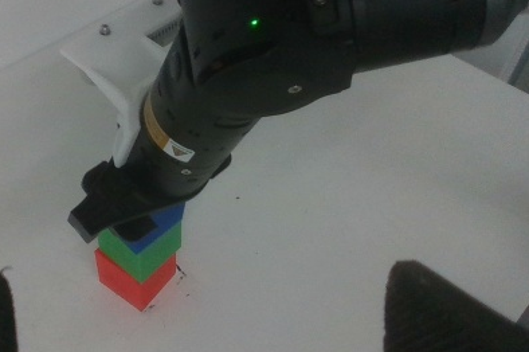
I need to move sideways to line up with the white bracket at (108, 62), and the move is 4.5 centimetres left.
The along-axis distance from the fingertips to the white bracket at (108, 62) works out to 24.9 centimetres.
